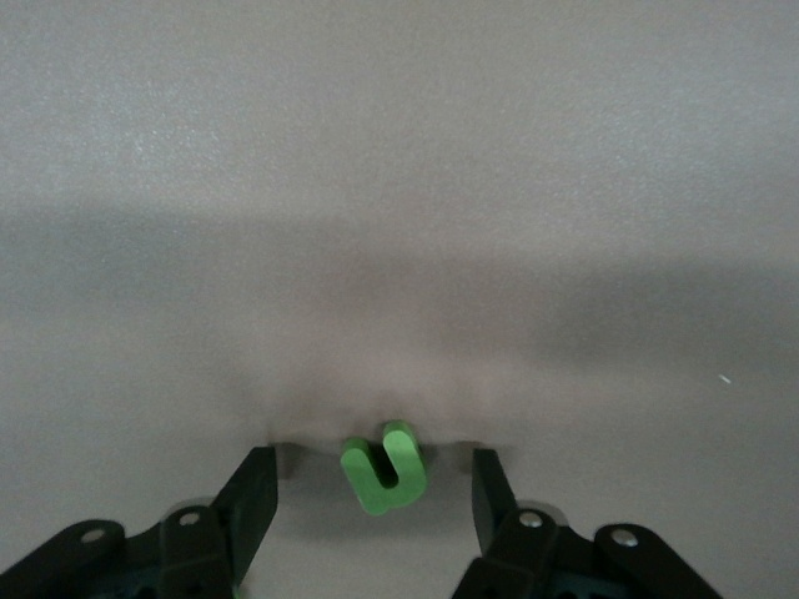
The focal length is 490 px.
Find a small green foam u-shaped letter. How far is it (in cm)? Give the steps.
Position in the image: (381, 487)
Edge pixels: (351, 483), (419, 454)
Span in pixels = √((419 − 351)² + (483 − 454)²) = 74 px
Physical span ≈ 2.3 cm
Distance = focal length × physical span / span in pixels = 490 × 2.3 / 74 = 15.2 cm
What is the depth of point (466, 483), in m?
0.158
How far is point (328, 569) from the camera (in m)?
0.163
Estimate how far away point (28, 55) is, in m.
0.134
